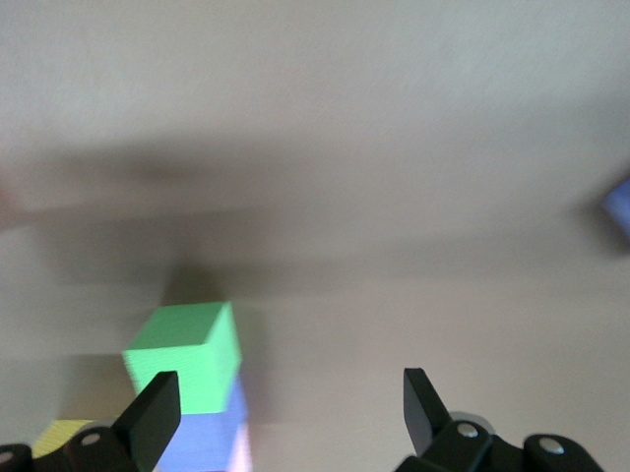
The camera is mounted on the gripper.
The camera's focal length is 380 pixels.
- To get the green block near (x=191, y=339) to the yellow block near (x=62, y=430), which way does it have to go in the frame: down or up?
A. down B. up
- A.
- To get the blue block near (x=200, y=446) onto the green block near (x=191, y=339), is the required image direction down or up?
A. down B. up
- B.
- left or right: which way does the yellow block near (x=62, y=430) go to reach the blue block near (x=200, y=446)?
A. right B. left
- A.
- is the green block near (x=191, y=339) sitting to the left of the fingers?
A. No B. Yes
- B.
